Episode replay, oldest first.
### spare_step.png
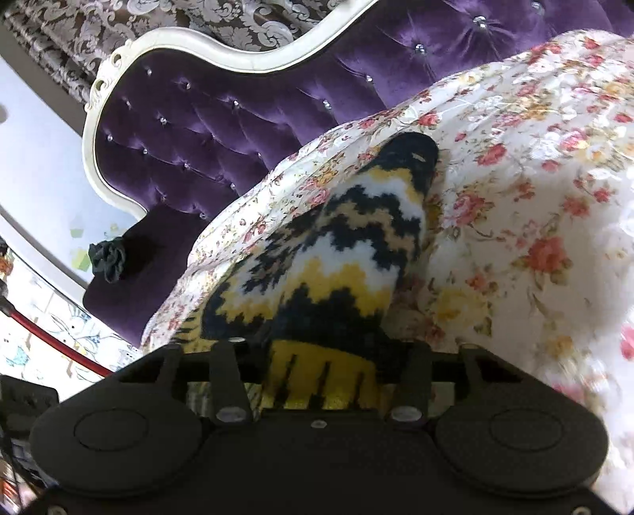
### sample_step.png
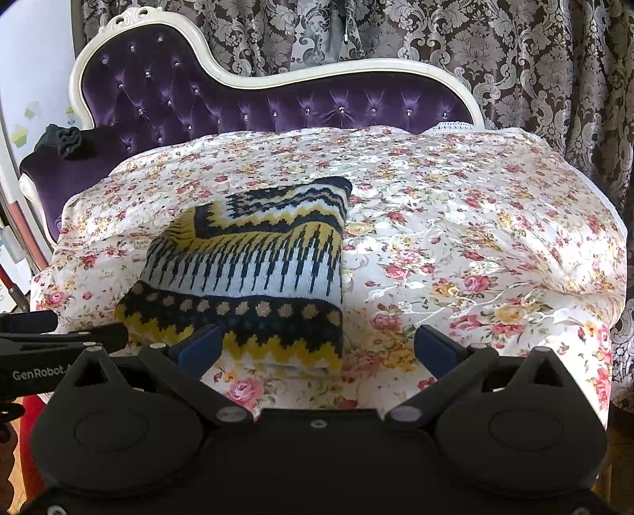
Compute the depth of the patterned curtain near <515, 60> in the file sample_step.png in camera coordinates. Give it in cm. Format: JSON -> {"result_cm": 52.1}
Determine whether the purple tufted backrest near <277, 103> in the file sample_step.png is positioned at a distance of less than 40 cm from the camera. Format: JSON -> {"result": false}
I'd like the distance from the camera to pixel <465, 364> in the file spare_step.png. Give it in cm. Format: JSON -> {"result_cm": 7.6}
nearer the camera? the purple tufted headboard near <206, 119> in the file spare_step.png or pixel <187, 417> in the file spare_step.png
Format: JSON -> {"result": "pixel <187, 417> in the file spare_step.png"}
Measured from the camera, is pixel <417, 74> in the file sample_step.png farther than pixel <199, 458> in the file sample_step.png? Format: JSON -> {"result": true}
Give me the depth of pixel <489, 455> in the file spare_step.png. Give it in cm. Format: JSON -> {"result_cm": 3.9}
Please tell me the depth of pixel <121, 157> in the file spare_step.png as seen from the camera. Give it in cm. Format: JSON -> {"result_cm": 56.0}
